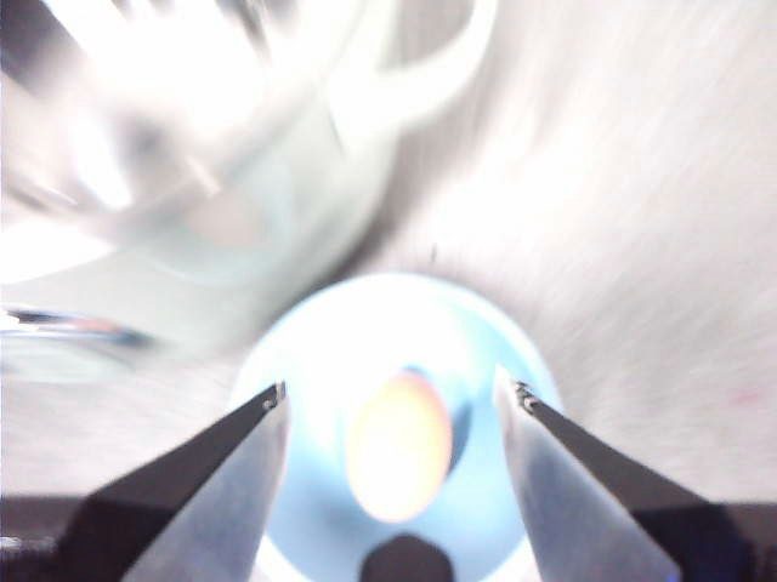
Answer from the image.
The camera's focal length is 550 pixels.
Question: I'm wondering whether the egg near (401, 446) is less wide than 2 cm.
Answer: no

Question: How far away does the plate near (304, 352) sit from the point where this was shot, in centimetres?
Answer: The camera depth at the plate near (304, 352) is 22.0 cm.

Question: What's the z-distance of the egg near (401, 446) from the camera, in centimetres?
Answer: The camera depth at the egg near (401, 446) is 21.2 cm.

